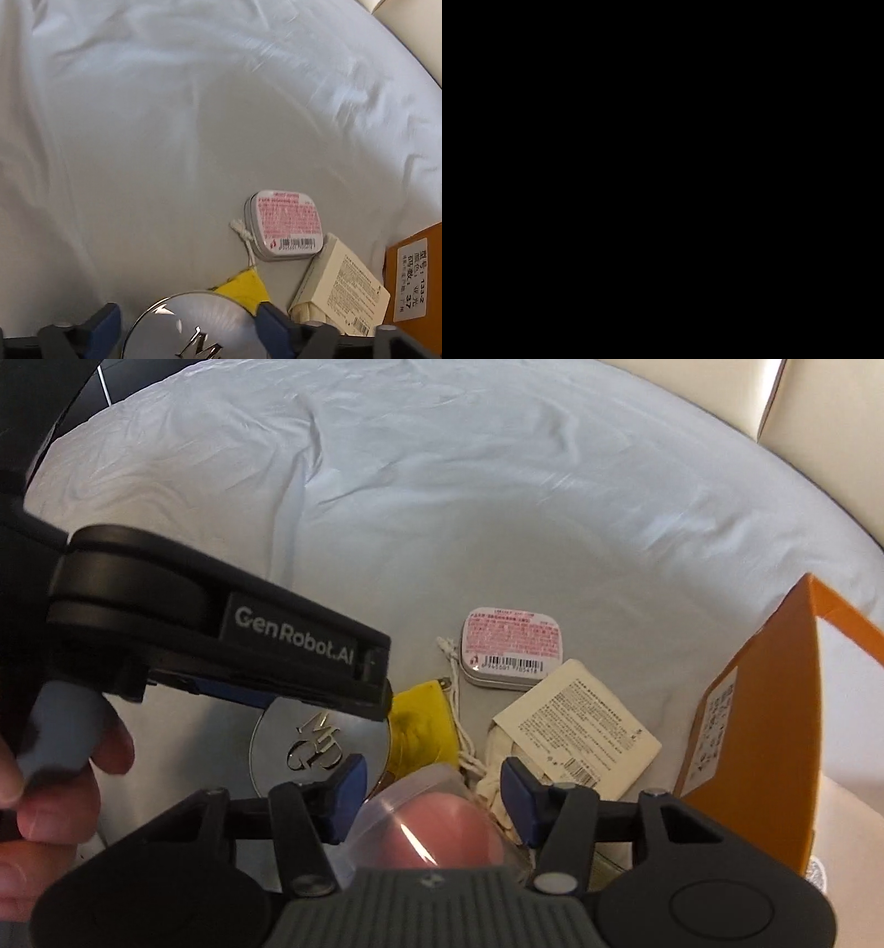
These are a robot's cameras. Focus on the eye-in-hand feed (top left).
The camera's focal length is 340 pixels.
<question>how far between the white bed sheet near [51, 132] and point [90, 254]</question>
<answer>The distance is about 8.6 cm.</answer>
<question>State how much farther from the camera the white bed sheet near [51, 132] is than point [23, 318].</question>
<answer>5.8 cm behind.</answer>
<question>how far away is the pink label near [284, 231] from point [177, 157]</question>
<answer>approx 8.9 cm</answer>
